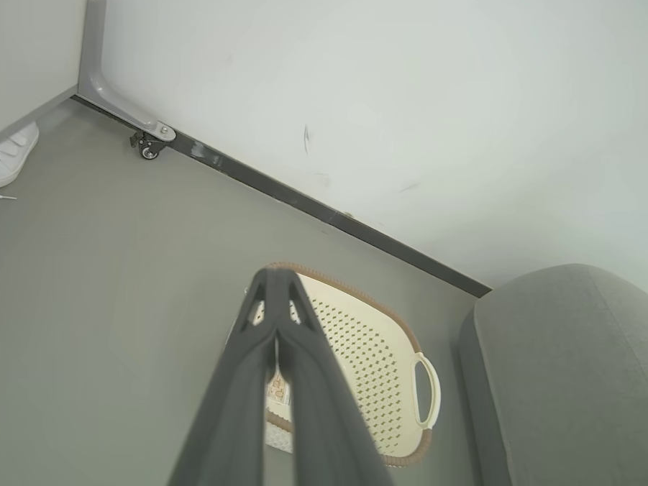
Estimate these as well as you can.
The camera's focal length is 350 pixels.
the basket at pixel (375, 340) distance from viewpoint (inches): 23.9
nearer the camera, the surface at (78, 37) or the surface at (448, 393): surface at (78, 37)
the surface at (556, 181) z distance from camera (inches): 30.6
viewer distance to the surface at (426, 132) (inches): 28.2
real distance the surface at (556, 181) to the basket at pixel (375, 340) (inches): 20.5
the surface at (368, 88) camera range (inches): 25.9
